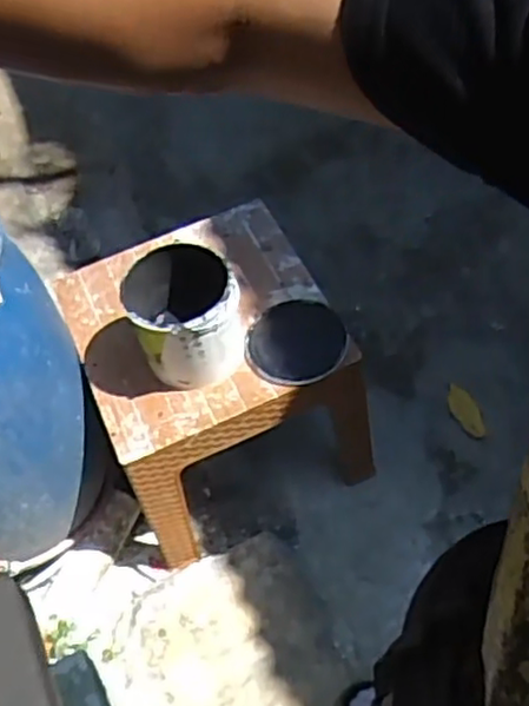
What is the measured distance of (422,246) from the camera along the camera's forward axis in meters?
2.157

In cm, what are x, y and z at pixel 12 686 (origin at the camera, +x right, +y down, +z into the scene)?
(-23.2, 30.7, 71.7)

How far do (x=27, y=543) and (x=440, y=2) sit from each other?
1347 millimetres

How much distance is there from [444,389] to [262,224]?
2.144ft

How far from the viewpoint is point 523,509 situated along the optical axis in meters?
0.352

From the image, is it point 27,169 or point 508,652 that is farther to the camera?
point 27,169

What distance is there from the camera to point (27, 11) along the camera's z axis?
0.956 feet

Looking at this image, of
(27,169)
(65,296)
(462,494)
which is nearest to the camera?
(65,296)

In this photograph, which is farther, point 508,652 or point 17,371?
point 17,371

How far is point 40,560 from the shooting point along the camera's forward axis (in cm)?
152.4

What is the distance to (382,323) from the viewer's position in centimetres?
203.1

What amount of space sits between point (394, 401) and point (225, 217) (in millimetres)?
639

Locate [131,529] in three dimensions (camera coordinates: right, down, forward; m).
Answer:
(-0.286, 0.380, 1.661)

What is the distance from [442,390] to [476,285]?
330 mm

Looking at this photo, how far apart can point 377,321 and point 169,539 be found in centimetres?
82.6

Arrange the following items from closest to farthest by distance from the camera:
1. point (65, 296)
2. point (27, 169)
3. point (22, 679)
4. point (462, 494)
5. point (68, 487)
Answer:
point (22, 679), point (68, 487), point (65, 296), point (462, 494), point (27, 169)

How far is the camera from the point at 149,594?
1576 millimetres

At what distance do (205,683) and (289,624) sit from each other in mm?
193

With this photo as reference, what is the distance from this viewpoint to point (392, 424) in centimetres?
184.8

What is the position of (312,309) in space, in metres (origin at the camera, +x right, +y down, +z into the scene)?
(0.093, -0.084, 1.463)

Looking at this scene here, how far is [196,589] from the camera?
1.570 metres

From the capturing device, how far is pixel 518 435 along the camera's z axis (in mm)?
1792

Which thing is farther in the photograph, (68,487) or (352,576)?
(352,576)
